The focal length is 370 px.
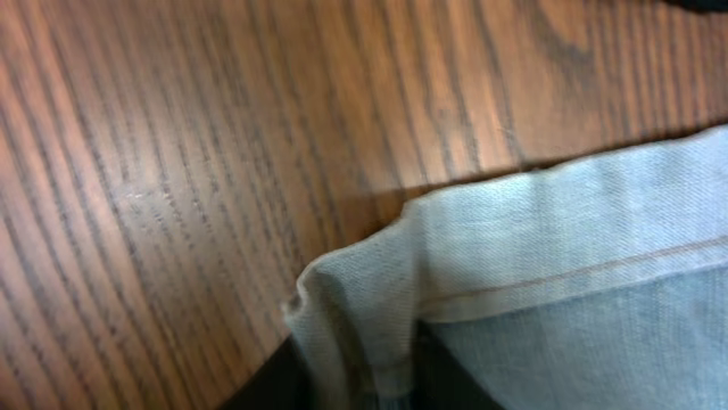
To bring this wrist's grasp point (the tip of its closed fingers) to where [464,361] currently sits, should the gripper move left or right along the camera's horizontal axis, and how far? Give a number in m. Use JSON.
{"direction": "right", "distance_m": 0.027}

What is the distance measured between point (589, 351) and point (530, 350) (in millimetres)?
16

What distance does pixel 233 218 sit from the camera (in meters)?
0.090

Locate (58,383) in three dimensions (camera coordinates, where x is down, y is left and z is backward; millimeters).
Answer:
(46, 79, -95)

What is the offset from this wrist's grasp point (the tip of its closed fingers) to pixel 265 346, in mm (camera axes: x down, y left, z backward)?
(3, 25, 0)

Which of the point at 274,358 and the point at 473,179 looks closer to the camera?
the point at 274,358

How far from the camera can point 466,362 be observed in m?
0.096

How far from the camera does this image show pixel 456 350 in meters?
0.095

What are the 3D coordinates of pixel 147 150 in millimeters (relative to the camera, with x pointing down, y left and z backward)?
(-13, 52, -87)

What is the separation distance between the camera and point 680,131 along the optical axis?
0.301 ft

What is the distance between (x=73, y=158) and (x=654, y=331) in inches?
5.96

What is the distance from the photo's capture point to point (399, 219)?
0.090 metres

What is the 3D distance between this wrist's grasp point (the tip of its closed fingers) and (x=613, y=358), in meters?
0.067

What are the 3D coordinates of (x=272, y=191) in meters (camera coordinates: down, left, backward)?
(-0.003, 0.023, -0.090)

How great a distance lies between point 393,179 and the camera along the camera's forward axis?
0.296 ft

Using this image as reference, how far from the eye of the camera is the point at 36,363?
0.094 metres

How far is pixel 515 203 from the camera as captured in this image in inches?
3.52

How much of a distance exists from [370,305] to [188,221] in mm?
49

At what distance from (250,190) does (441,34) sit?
0.058m

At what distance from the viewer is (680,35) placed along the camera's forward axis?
88 mm

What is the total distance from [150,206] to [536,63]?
99 mm
